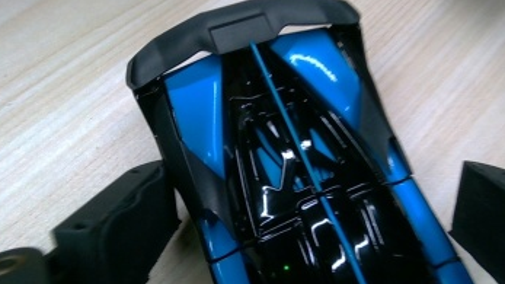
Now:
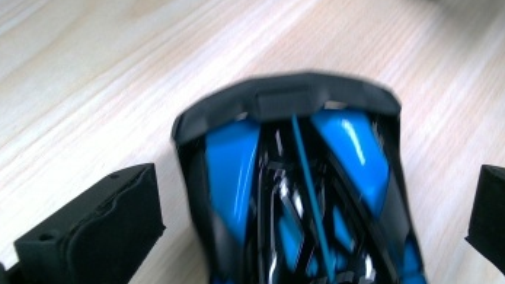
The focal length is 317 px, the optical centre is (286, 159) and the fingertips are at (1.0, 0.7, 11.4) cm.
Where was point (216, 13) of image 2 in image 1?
out of view
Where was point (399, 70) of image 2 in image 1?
[408, 43]
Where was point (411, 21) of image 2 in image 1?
out of view
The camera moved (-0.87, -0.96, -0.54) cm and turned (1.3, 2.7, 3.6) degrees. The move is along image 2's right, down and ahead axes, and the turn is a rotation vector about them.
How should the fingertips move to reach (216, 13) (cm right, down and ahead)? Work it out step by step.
Same point in image 1: out of view, so can't triangulate
Estimated depth ≈ 14.3 cm
Right of the camera = (x - centre x) * depth / focal length = (216 - 286) * 14.3 / 317 = -3.2 cm
Down from the camera = (y - centre y) * depth / focal length = (13 - 159) * 14.3 / 317 = -6.6 cm
From the fingertips = (right, down, depth) - fingertips = (-3.2, -6.6, 14.3) - (1.0, 0.7, 11.4) = (-4.2, -7.3, 2.9) cm
If I closed now, would that point be between the fingertips? no
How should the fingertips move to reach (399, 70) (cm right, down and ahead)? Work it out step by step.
Same point in image 1: (408, 43)
Lens distortion: small
Corrected for the turn = (408, 43) rotated by (-1.3, -2.7, -3.6) degrees = (383, 46)
Shift in y = 46 - 70 = -24 px
Pixels from centre = 46 - 159 = -113 px
Depth = (focal length * move down - pixels from centre * move ahead) / shift = (317 * (-0.96) - (-113) * (-0.54)) / (-24) = (-304.32 - 61.02) / (-24) = -365.34 / (-24) = 15.2 cm
Right of the camera = (x - centre x) * depth / focal length = (399 - 286) * 15.2 / 317 = 5.4 cm
Down from the camera = (y - centre y) * depth / focal length = (70 - 159) * 15.2 / 317 = -4.3 cm
From the fingertips = (right, down, depth) - fingertips = (5.4, -4.3, 15.2) - (1.0, 0.7, 11.4) = (4.4, -5.0, 3.8) cm
If I closed now, would that point be between the fingertips? no
